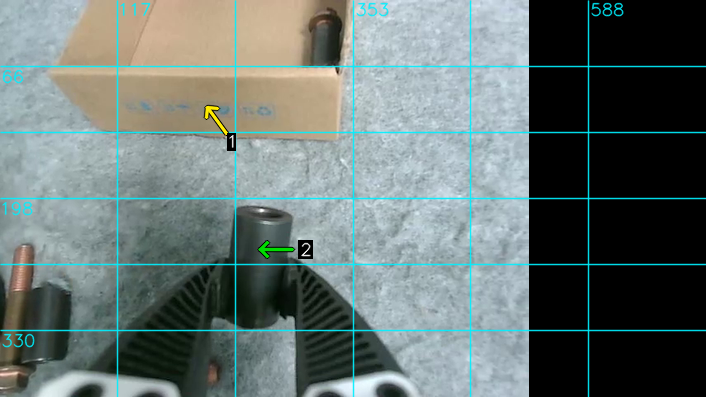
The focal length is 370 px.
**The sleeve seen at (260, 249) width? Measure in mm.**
17 millimeters

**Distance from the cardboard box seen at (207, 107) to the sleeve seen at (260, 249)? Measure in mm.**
108 millimeters

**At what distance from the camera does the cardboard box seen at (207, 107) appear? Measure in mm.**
197 millimeters

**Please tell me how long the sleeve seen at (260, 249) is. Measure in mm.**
40 millimeters

